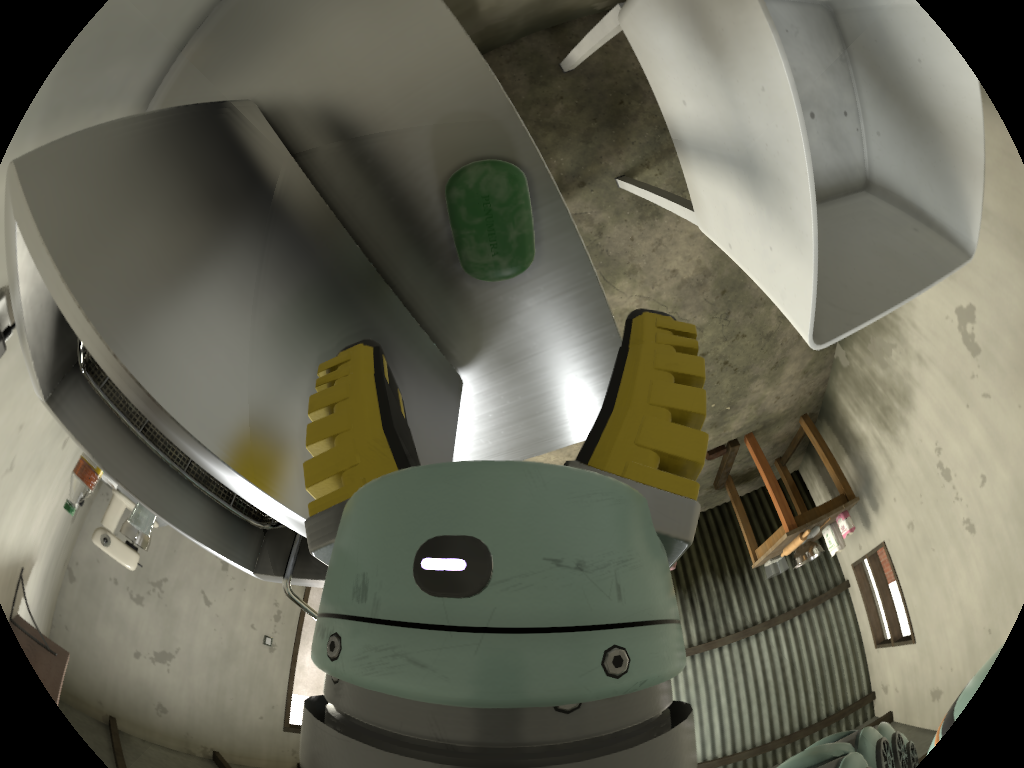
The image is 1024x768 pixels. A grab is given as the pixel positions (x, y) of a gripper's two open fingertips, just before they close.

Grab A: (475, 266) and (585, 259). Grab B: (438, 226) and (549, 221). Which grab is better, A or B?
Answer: B

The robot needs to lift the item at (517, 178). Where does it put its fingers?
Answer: [[440, 225], [546, 210]]

